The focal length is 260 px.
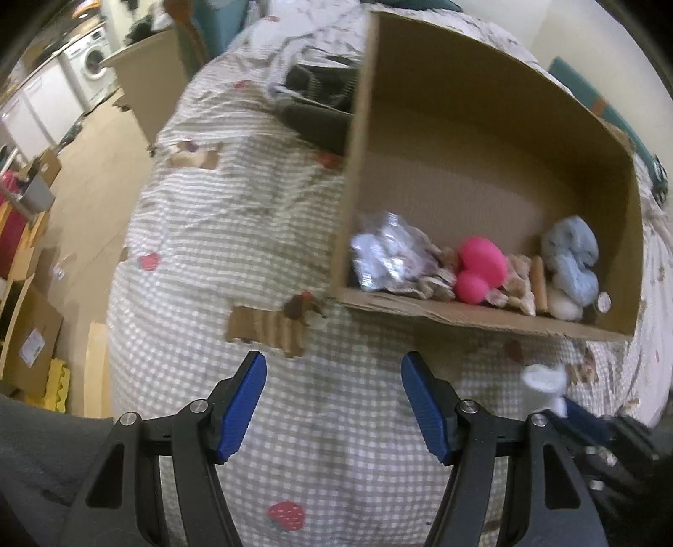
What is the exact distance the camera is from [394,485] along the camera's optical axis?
12.3cm

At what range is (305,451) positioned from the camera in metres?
0.131

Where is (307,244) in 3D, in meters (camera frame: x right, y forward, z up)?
(-0.020, 0.197, 0.032)

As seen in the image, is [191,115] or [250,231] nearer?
[250,231]

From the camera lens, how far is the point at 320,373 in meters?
0.161

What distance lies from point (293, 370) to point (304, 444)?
0.162ft

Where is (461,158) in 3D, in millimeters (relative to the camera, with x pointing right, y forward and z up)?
(116, 194, 115)

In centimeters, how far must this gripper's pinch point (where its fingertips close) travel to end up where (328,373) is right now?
3.8

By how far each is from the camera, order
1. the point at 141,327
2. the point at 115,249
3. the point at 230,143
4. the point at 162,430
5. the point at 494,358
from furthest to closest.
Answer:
the point at 115,249 → the point at 230,143 → the point at 494,358 → the point at 141,327 → the point at 162,430

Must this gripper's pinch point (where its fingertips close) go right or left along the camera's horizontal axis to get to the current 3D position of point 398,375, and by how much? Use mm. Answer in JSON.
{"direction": "right", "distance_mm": 45}

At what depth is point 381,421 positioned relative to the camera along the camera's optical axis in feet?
0.494

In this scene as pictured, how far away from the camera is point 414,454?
0.138 meters

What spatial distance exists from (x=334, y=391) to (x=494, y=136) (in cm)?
27.2

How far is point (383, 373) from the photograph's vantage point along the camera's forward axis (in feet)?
0.548

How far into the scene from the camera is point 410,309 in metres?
0.108

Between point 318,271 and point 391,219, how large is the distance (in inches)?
2.56

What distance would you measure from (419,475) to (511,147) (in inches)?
11.84

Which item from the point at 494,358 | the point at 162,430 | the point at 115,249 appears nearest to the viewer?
the point at 162,430

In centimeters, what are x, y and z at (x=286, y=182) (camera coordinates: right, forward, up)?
(-4.3, 22.1, 9.4)

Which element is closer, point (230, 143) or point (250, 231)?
point (250, 231)

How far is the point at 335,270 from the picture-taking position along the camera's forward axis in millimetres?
103

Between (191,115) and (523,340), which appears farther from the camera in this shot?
(191,115)

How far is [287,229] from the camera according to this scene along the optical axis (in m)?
0.201

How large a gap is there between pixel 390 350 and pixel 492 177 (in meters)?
0.184

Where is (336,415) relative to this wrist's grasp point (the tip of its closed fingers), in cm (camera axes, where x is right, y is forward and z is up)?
(0.2, 2.0, -4.7)

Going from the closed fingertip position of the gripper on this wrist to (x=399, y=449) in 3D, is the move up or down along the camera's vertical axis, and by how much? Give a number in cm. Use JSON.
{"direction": "down", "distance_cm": 7.0}
